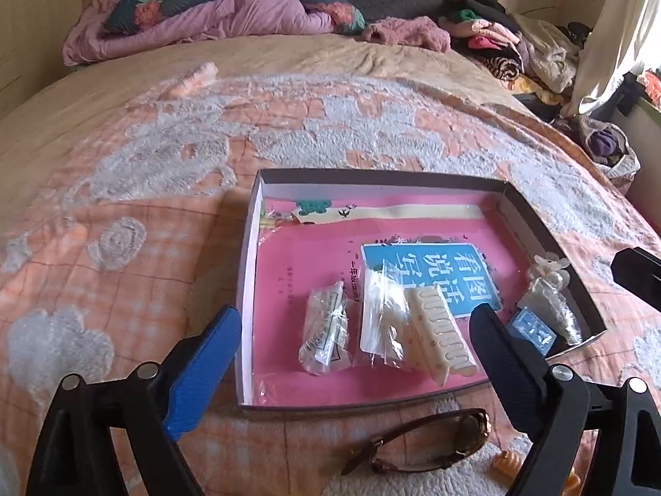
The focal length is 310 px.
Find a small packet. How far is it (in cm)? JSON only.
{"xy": [322, 354], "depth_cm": 17.9}
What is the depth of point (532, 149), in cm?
55.5
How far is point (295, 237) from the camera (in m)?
0.28
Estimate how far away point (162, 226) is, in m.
0.26
